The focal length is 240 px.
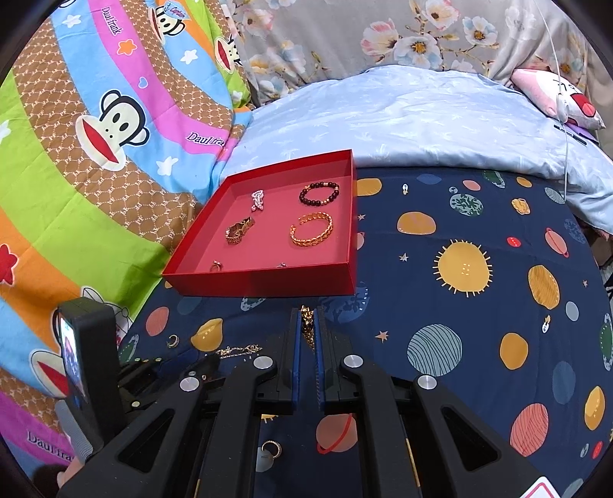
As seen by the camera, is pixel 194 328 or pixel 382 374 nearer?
pixel 382 374

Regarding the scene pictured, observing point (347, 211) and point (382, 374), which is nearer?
point (382, 374)

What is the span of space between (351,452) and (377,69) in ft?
3.99

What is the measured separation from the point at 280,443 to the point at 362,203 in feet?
1.00

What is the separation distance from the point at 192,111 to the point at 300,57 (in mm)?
636

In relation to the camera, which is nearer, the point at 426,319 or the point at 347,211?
the point at 426,319

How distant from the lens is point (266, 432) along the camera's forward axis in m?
0.16

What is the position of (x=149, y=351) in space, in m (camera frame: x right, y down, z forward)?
(-0.211, 0.125, 0.247)

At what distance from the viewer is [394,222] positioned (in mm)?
283

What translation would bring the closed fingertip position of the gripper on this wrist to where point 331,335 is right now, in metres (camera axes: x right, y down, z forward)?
(0.009, -0.003, -0.032)

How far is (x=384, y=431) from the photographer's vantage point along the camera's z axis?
47 millimetres

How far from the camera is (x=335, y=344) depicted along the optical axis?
91 millimetres

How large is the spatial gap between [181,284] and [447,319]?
0.30 m

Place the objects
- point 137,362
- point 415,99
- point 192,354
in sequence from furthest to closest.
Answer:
point 415,99 → point 192,354 → point 137,362

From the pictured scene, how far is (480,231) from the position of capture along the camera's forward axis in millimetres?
233

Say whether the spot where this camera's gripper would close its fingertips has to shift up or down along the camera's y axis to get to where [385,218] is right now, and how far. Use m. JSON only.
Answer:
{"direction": "up", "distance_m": 0.086}

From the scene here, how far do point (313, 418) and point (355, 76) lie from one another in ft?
3.88

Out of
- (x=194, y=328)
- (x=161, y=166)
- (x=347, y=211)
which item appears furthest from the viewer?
(x=161, y=166)

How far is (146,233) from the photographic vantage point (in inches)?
14.25

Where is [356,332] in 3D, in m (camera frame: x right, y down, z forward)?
(0.043, 0.067, 0.204)

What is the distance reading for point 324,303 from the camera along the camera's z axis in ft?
0.76

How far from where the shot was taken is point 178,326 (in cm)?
26.5

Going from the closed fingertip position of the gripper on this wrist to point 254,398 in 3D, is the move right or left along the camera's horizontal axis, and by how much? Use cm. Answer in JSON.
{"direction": "left", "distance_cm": 1.8}

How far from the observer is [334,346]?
9.0cm

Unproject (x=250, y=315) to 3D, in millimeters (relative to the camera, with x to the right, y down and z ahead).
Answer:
(-63, 64, 250)

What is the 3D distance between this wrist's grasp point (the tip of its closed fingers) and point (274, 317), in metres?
0.12

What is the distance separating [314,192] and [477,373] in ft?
1.10
